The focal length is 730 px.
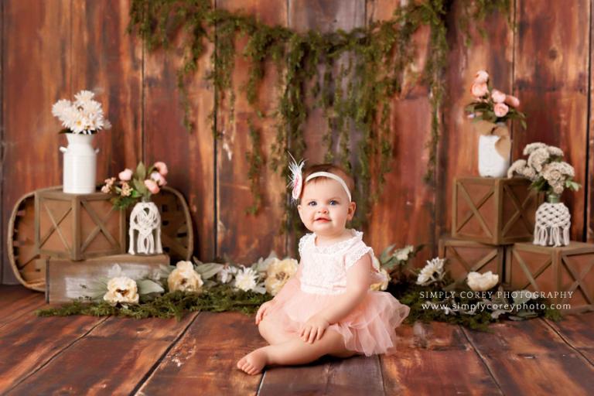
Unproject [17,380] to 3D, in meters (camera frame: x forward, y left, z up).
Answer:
(1.82, 0.70, -0.45)

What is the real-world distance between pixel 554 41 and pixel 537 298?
107cm

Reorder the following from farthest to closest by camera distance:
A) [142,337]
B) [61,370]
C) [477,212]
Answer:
[477,212]
[142,337]
[61,370]

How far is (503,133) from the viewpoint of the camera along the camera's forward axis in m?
2.77

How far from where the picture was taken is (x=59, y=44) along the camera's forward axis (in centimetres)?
312

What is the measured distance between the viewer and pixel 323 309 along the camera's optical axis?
2.06 m

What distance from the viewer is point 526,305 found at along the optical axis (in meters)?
2.57

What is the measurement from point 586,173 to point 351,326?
1.42 meters

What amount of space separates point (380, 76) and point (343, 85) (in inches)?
6.2

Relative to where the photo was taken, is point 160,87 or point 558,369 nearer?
point 558,369

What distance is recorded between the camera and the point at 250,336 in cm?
230

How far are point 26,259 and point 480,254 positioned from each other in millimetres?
1854

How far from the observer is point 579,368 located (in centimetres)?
198

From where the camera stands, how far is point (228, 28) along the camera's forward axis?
119 inches

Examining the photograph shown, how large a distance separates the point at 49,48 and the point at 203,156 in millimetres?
802

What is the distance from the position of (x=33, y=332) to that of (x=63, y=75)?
4.17 feet

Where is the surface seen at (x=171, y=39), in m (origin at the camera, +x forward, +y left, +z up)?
(3.10, 0.53, 0.67)

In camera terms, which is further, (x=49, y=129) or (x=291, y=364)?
(x=49, y=129)

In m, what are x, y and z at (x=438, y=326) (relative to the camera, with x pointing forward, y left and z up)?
(2.43, -0.47, -0.43)

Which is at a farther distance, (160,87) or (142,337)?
(160,87)

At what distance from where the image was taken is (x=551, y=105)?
9.73ft

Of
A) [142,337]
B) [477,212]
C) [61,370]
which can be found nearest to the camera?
[61,370]

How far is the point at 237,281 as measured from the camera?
279cm
